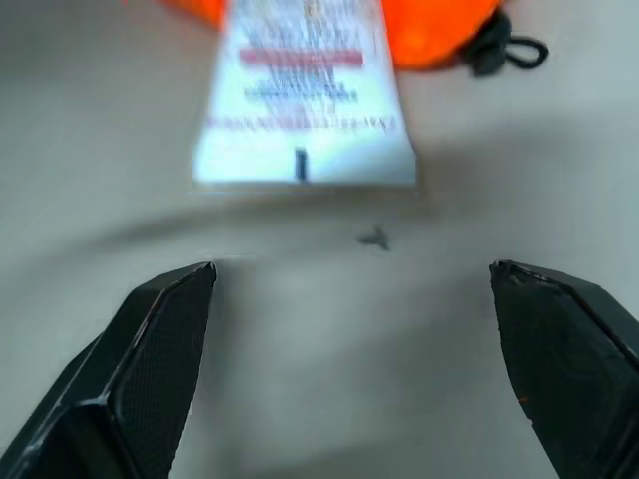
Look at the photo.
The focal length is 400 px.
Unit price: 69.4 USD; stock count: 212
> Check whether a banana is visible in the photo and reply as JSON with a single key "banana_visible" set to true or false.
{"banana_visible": false}
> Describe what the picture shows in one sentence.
Two dark gripper fingers reach over a pale grey surface toward a white tube with printed text, with a bright orange item and a black cord fastener behind it.
> From the white tube at pixel 304,100, how far is pixel 159,323? Report lengths in cm.
Just about 7.7 centimeters.
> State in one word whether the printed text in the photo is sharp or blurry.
Blurry
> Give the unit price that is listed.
69.4 USD
